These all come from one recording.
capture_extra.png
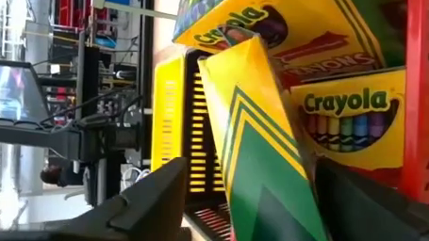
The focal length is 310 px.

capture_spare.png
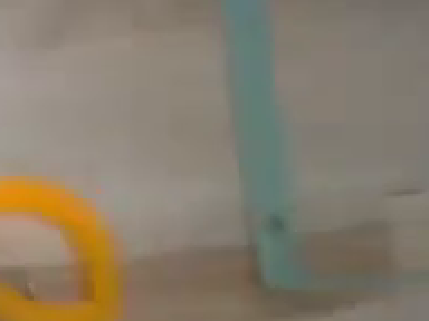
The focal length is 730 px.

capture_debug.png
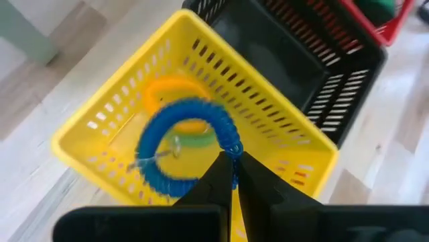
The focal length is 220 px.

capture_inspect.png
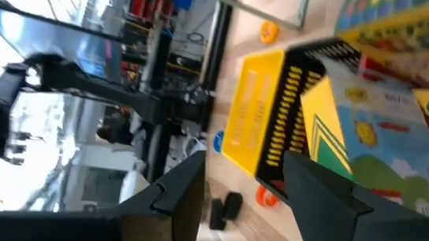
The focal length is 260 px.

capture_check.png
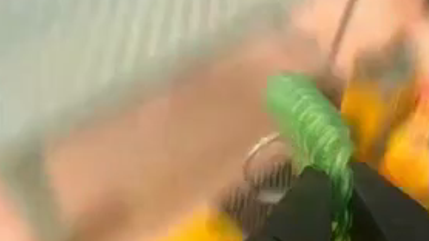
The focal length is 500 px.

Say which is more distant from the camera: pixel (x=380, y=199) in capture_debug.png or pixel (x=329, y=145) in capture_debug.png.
Pixel (x=380, y=199) in capture_debug.png.
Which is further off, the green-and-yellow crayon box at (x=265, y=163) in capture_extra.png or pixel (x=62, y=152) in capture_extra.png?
Pixel (x=62, y=152) in capture_extra.png.
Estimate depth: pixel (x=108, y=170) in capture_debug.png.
0.132 metres.
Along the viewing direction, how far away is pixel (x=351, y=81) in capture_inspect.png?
0.164 metres.
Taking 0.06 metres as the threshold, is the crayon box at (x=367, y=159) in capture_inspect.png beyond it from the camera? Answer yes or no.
Yes.
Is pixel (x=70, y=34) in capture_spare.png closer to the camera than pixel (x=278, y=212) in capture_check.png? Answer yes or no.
No.
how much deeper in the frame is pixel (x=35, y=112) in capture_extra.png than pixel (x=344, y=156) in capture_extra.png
0.969 metres.
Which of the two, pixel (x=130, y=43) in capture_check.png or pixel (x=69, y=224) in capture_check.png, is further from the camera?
Pixel (x=69, y=224) in capture_check.png.
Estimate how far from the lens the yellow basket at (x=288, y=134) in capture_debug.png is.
0.178 metres.
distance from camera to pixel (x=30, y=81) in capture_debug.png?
0.159 metres.
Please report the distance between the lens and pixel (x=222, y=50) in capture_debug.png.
0.144 metres.
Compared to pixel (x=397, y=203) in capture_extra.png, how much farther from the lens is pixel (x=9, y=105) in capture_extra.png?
0.970 metres.
